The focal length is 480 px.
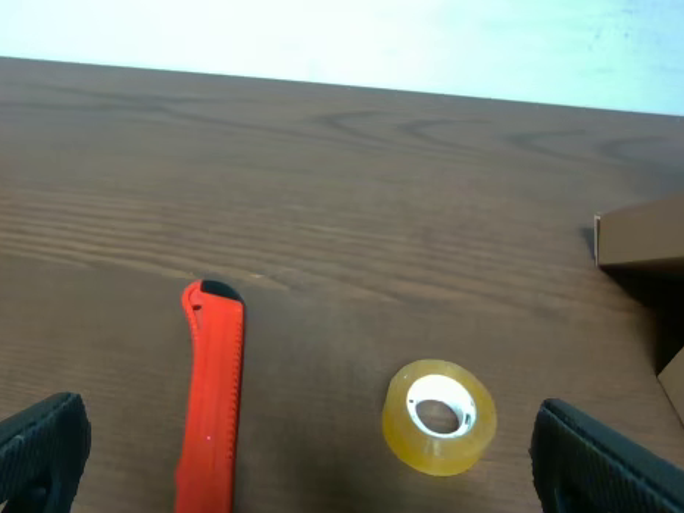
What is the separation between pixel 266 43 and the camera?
0.536 meters

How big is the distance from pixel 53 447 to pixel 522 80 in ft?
1.910

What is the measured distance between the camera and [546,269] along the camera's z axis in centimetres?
35.6

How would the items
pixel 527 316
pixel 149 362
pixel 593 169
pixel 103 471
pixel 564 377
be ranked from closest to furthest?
pixel 103 471 → pixel 149 362 → pixel 564 377 → pixel 527 316 → pixel 593 169

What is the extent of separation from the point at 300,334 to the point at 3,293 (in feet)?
0.630

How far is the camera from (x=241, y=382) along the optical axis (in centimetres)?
25.8

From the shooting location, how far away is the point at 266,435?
0.239m

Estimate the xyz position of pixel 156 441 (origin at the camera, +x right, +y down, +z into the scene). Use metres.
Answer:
(-0.092, 0.092, 0.230)

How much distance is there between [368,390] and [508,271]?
14.8cm

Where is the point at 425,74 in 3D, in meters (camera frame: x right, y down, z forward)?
(0.094, -0.208, 0.551)

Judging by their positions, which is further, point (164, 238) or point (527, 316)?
point (164, 238)

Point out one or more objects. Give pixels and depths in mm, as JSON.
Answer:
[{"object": "yellow tape roll", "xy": [439, 416], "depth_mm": 257}, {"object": "red box cutter", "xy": [211, 393], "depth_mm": 237}]

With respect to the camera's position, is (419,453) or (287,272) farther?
(287,272)

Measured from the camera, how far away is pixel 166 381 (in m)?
0.255

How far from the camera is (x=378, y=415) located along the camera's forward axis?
0.255m

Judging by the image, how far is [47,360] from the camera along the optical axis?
0.256m

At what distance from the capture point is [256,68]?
1.827 ft

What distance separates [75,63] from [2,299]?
40.3 cm
